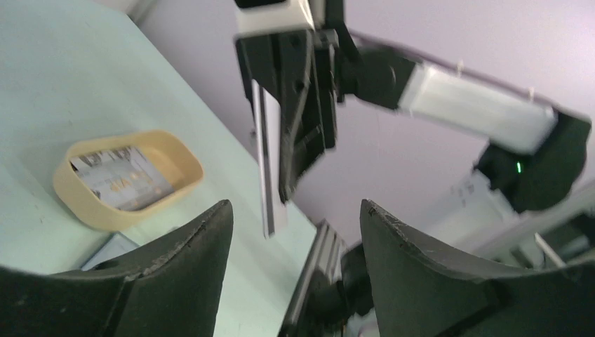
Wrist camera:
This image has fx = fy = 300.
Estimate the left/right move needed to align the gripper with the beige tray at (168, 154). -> left by 20.2 cm
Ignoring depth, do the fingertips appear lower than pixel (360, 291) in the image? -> no
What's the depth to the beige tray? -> about 46.8 cm
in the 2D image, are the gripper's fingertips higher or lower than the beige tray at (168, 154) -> lower
